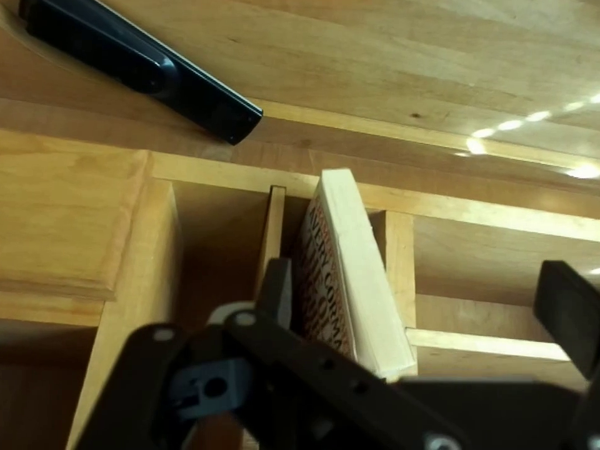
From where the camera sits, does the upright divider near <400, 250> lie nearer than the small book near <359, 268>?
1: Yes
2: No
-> 2
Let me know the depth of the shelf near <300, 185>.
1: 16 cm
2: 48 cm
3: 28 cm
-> 3
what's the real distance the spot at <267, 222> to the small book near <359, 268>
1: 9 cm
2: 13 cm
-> 1
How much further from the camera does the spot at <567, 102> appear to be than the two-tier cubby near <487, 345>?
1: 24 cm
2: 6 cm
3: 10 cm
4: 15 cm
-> 4
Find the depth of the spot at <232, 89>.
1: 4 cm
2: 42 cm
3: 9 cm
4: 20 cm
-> 2
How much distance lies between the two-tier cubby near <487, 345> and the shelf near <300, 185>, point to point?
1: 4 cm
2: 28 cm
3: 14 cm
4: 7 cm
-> 3
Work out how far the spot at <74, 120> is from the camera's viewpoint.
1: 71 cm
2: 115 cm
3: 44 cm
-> 3
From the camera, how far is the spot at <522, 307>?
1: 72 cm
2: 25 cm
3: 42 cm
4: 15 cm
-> 3
